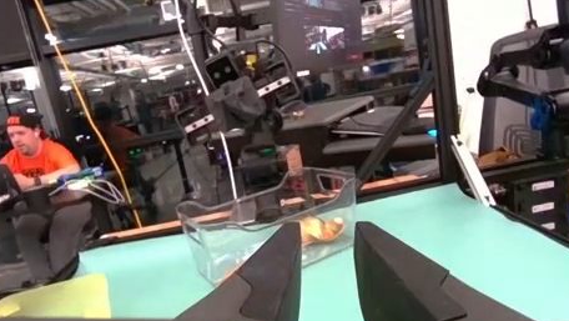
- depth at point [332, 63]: 1.235 meters.
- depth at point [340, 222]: 0.633 meters.
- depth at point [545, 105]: 0.769 meters.
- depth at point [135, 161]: 3.428 meters.
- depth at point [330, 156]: 1.133 meters.
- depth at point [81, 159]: 3.034 meters.
